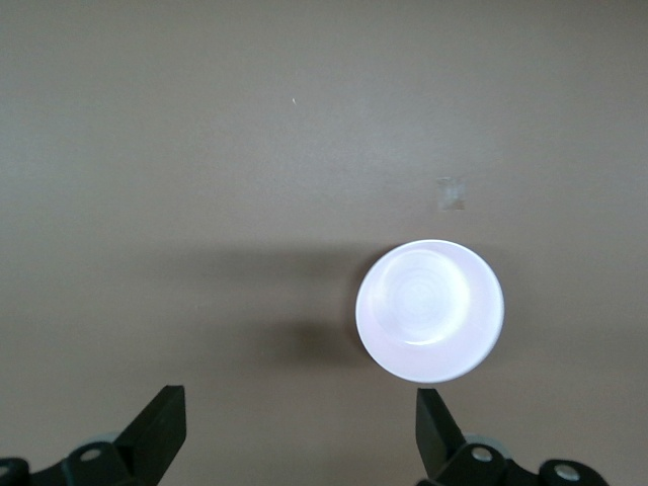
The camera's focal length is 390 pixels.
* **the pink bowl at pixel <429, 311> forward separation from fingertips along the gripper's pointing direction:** 19.9 cm
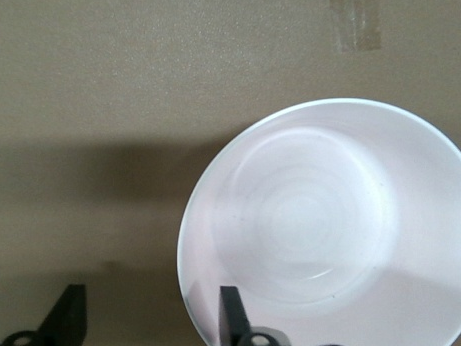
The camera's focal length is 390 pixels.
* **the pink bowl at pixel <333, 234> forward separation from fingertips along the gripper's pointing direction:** 2.6 cm
